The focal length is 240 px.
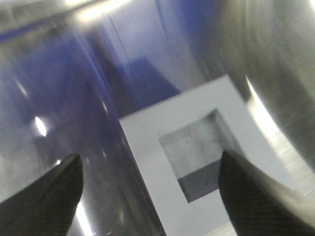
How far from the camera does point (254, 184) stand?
88mm

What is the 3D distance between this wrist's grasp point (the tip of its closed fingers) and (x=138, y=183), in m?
0.11

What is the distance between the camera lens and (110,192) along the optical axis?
0.22m

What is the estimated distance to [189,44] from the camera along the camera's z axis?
0.902 ft

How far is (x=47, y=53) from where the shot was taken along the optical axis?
0.875 ft

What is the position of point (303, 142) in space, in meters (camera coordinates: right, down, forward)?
(0.148, 0.033, 0.240)

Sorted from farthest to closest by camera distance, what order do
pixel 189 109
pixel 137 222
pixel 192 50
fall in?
pixel 192 50, pixel 137 222, pixel 189 109

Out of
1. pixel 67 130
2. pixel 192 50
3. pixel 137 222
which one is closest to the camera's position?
pixel 137 222

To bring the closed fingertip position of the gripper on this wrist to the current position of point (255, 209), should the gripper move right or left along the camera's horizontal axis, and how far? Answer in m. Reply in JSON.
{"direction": "right", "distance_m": 0.036}

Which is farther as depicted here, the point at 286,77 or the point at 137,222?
the point at 286,77

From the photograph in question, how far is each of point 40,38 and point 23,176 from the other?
0.489 feet

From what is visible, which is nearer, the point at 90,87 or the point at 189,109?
the point at 189,109

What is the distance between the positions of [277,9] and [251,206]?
283mm

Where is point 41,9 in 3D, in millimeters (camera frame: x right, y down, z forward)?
(-128, -116, 283)

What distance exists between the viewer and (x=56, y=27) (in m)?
0.28

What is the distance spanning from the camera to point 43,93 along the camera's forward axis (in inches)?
9.95

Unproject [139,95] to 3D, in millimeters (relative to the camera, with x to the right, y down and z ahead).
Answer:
(-14, -14, 252)

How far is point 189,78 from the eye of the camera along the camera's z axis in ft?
0.85

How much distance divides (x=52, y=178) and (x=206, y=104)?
12.3 cm

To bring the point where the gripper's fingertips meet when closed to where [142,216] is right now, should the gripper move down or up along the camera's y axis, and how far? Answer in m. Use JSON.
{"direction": "down", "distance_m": 0.063}

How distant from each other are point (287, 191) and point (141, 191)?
0.504 ft

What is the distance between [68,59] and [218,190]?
0.661 ft

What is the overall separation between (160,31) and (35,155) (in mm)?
186

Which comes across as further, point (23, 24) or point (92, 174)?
point (23, 24)

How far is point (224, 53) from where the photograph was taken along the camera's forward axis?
0.891 feet

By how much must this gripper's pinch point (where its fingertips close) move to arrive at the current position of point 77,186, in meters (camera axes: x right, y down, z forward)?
(-0.034, 0.004, -0.013)

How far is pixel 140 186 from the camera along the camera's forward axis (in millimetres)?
221
